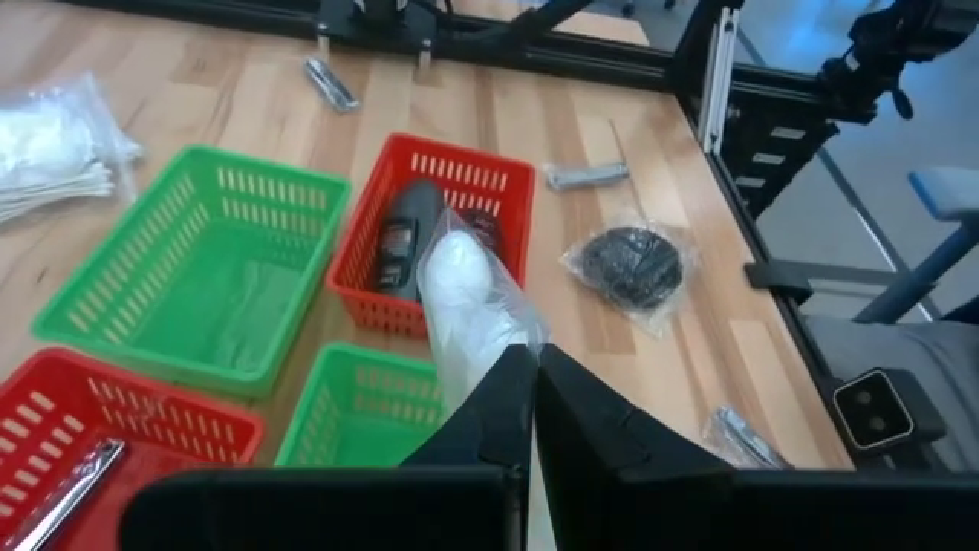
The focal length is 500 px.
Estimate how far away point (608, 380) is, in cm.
34.3
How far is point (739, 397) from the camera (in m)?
0.35
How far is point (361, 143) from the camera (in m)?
0.45
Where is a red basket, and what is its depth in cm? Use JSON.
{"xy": [484, 181], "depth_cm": 38.9}
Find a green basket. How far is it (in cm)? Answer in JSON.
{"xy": [181, 303], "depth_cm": 31.6}
